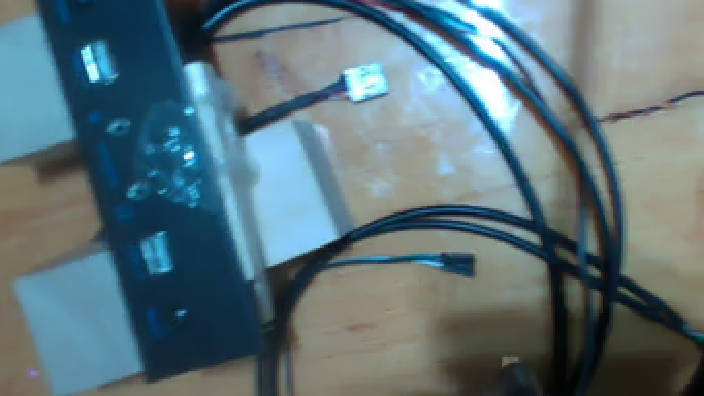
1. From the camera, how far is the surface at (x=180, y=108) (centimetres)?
30.8 cm.
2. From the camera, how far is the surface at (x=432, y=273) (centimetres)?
38.3 cm.
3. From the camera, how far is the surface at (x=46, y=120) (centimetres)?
34.5 cm.
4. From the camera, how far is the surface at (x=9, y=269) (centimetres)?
40.5 cm.
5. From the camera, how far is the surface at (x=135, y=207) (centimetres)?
31.1 cm.
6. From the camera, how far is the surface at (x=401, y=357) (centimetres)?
38.6 cm.
